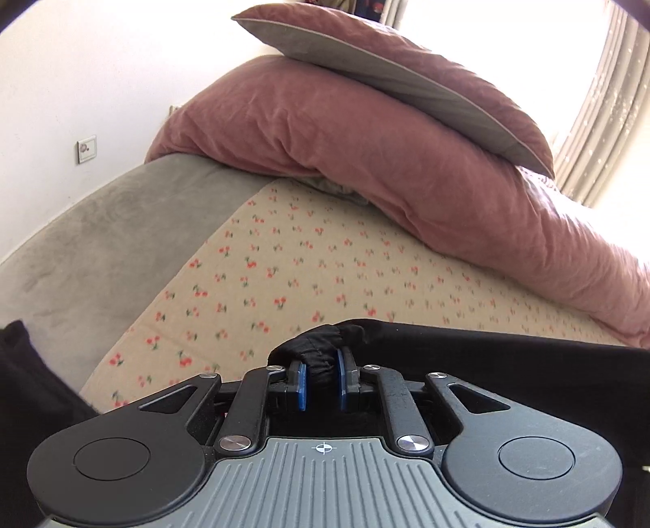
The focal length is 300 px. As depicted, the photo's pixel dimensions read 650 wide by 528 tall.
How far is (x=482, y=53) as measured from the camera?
157.0 centimetres

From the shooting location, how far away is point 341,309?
0.346 m

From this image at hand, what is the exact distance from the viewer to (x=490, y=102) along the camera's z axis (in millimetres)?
410

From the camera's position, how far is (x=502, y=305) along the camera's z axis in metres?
0.442

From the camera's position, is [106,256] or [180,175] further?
[180,175]

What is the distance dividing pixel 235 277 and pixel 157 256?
10.0 centimetres

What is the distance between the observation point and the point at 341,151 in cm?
43.5

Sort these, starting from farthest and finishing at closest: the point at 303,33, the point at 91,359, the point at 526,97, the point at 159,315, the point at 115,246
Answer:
the point at 526,97, the point at 303,33, the point at 115,246, the point at 159,315, the point at 91,359

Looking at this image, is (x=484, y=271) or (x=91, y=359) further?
(x=484, y=271)

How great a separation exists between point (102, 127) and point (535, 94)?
2.571 m

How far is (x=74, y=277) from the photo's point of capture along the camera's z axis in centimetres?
25.5

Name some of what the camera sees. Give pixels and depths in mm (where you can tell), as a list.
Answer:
- pink duvet [366, 170]: 442 mm
- cherry-print sheet [284, 284]: 350 mm
- black pants [508, 366]

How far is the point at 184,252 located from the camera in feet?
1.104

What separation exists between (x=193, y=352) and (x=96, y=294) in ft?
0.429

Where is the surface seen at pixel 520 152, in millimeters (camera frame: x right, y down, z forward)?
(350, -206, 436)

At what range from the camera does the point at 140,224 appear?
0.341 metres

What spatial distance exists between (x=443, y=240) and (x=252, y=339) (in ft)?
1.117

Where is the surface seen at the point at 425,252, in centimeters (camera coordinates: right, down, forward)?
(16.6, -2.0, 48.3)
